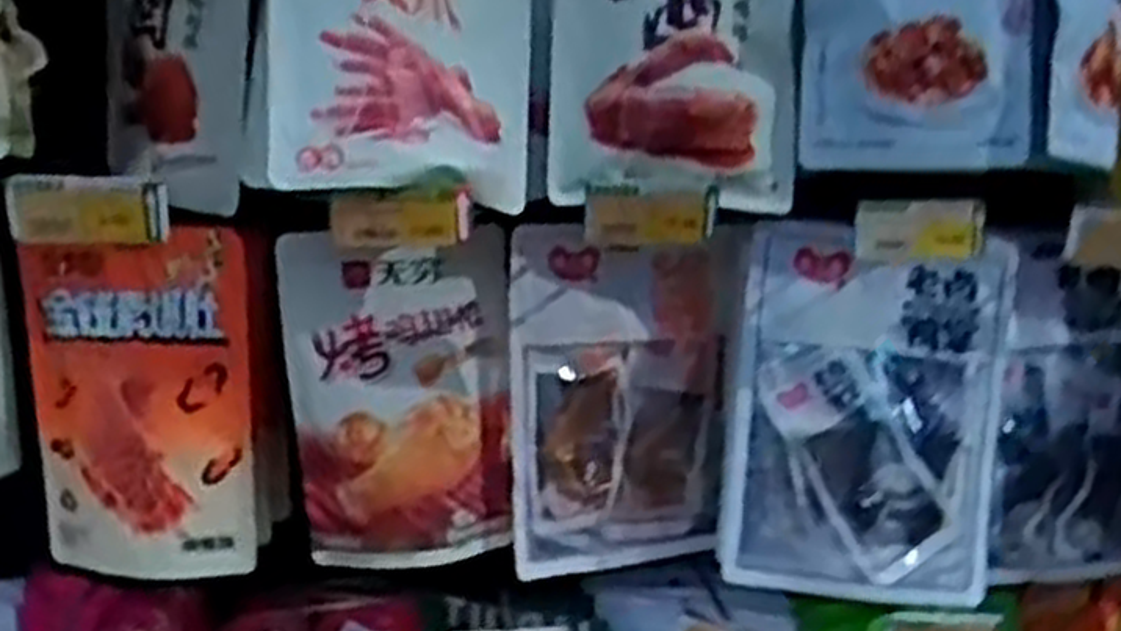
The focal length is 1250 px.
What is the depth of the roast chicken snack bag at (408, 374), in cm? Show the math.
Edges: (393, 253), (393, 569)
Real size ≈ 23.3 cm
Size in the image = 569 - 253 = 316 px
Distance = focal length · real size / size in the image = 1250 · 23.3 / 316 = 92.2 cm
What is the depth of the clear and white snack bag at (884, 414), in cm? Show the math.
Edges: (850, 228), (814, 596)
Real size ≈ 27.4 cm
Size in the image = √((850 - 814)² + (596 - 228)²) = 370 px
Distance = focal length · real size / size in the image = 1250 · 27.4 / 370 = 92.6 cm
